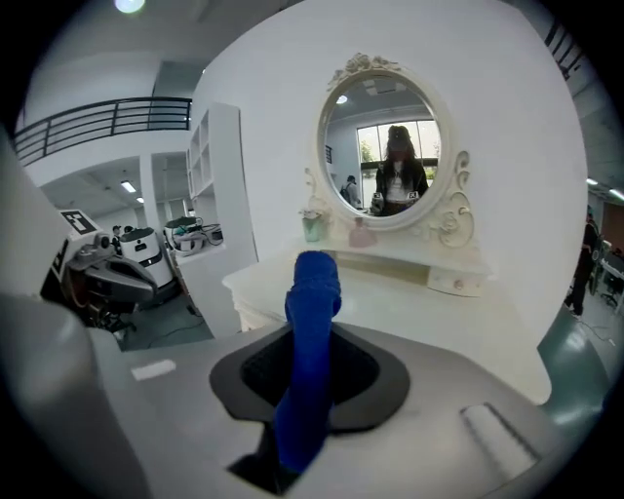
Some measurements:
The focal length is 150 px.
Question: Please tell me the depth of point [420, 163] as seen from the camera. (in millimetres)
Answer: 387

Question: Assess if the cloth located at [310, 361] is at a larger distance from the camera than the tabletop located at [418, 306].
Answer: no

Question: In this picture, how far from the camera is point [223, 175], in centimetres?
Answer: 91.5

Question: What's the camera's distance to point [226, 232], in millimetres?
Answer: 1006

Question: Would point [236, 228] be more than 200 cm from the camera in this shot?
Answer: no

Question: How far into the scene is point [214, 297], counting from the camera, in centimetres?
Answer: 97.4

